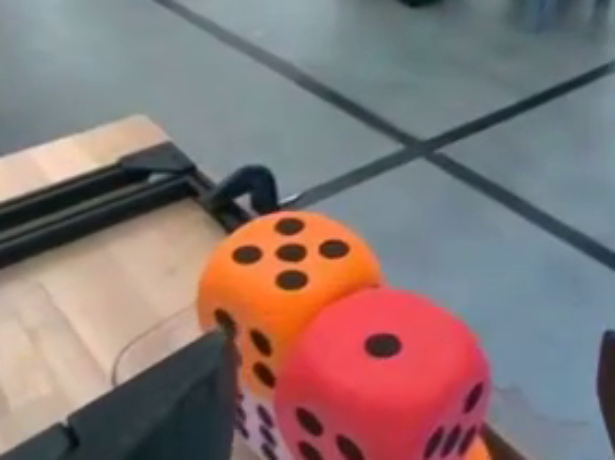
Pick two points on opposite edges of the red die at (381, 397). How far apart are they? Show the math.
Actual size ≈ 10.0 cm
Endpoints: (296, 341), (463, 452)
Apparent size = √((463 - 296)² + (452 - 341)²) = 201 px
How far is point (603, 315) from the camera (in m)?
1.79
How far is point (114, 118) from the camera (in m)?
2.56
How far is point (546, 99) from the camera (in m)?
2.72
